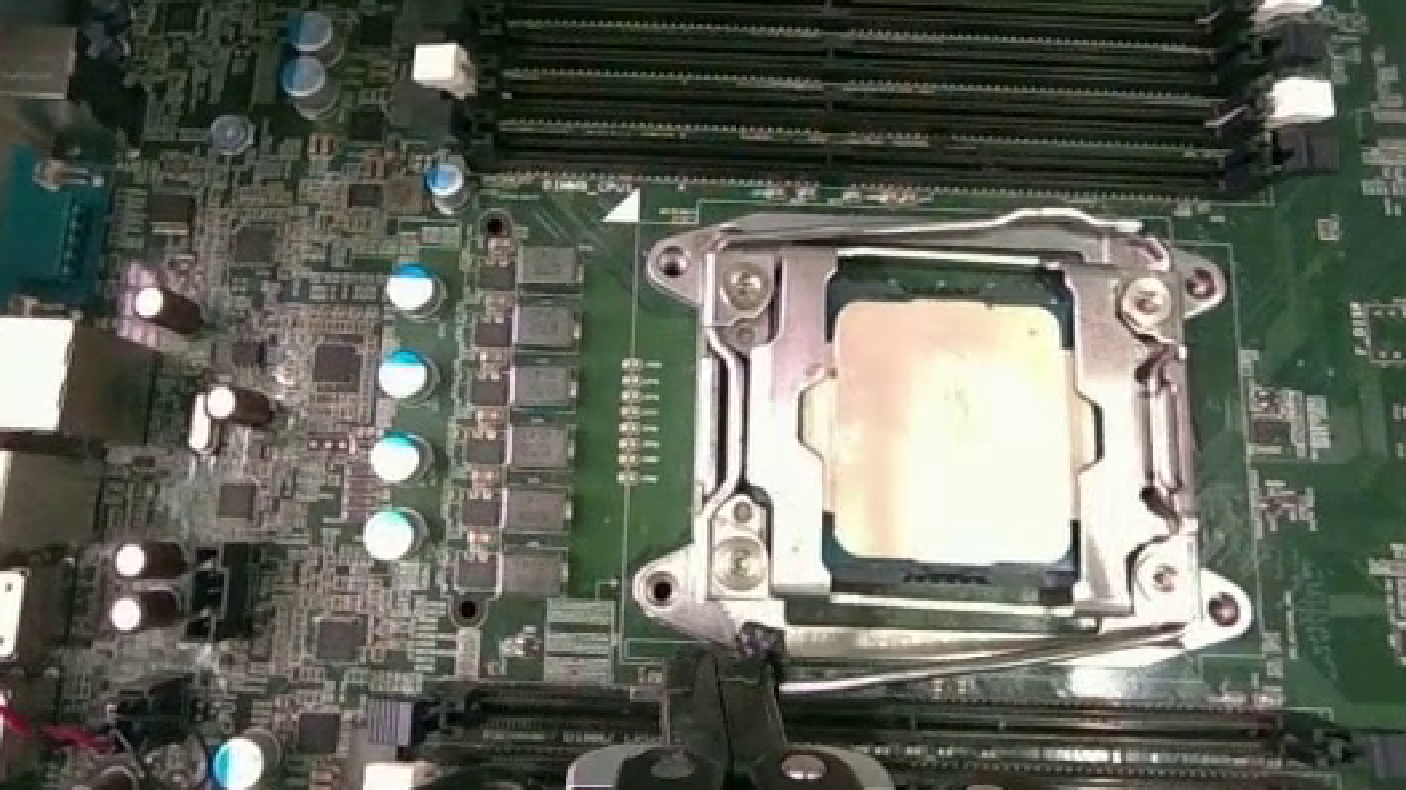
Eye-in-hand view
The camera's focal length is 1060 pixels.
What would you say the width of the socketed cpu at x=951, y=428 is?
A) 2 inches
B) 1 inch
A
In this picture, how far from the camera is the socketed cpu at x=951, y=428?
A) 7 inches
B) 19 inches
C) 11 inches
A
